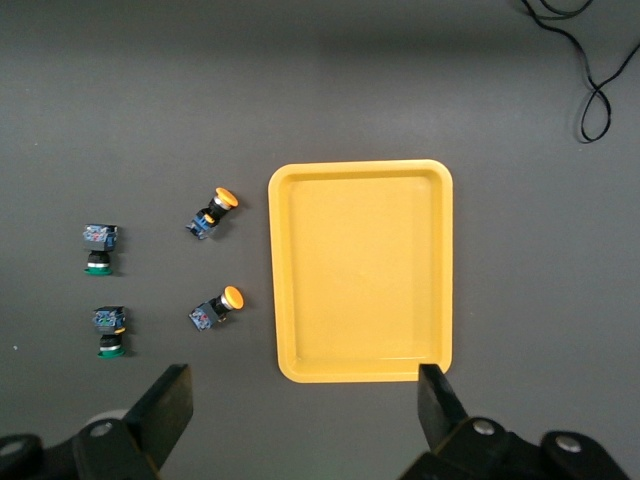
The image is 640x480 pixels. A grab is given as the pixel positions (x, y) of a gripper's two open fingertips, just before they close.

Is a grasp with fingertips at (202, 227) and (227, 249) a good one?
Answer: No

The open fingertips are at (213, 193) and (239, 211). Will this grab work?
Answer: Yes

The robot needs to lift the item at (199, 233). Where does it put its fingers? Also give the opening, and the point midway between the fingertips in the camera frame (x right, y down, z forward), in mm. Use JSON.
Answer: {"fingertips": [[202, 202], [226, 225]], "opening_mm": 51, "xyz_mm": [-165, -42, 592]}

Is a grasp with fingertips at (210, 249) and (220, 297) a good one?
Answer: No

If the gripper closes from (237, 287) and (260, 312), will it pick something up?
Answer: No

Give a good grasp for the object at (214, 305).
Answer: [[209, 291], [229, 321]]

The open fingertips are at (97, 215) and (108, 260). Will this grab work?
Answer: No

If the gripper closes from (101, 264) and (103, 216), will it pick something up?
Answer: No

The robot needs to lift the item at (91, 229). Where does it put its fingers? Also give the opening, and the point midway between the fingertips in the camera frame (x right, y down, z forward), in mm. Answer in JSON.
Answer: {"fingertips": [[98, 220], [107, 277]], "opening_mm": 90, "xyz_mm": [-347, 12, 607]}

